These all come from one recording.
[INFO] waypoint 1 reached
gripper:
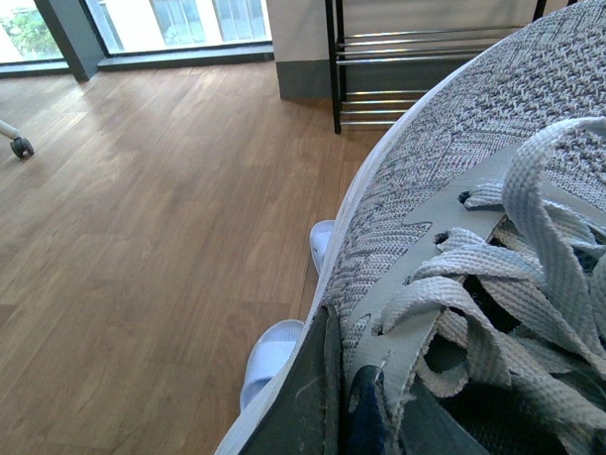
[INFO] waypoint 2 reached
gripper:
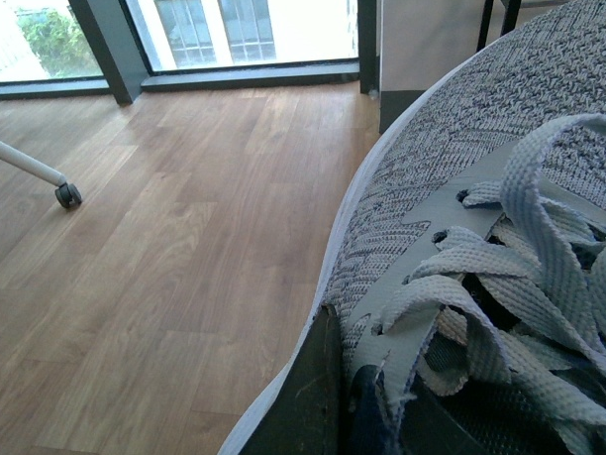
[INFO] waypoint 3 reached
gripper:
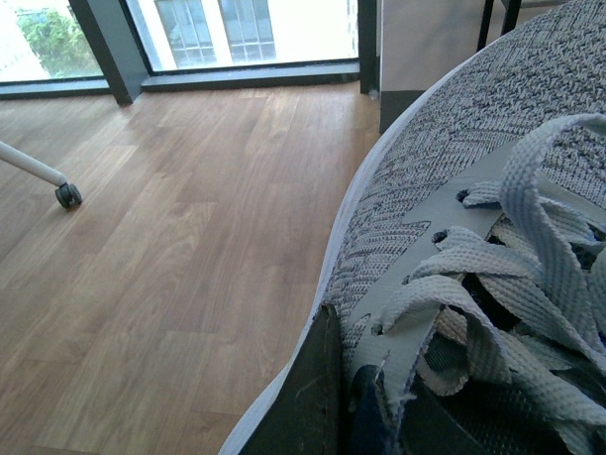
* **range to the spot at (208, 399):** 604 millimetres
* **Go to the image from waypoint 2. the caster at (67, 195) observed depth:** 992 millimetres
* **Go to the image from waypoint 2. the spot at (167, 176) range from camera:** 1049 millimetres
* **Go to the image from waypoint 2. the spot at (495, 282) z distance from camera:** 78 millimetres
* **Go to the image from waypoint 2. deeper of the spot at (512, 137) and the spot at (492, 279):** The spot at (512, 137)
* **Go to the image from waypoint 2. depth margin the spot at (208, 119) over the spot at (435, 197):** 1161 millimetres
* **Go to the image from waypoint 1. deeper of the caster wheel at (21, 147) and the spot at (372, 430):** The caster wheel at (21, 147)
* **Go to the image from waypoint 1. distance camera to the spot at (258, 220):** 857 millimetres
